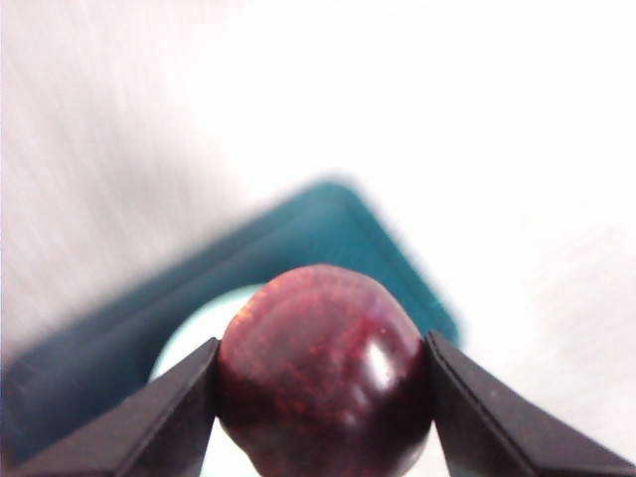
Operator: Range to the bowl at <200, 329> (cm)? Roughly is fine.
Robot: 25 centimeters
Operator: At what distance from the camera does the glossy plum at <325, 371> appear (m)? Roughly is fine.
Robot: 0.09 meters
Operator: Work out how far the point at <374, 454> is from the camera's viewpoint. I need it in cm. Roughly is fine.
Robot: 9 centimeters
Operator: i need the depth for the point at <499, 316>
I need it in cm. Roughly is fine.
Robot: 32 centimeters
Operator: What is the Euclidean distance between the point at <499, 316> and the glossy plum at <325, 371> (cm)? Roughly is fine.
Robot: 26 centimeters
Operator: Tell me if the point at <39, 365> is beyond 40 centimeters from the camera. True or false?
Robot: False
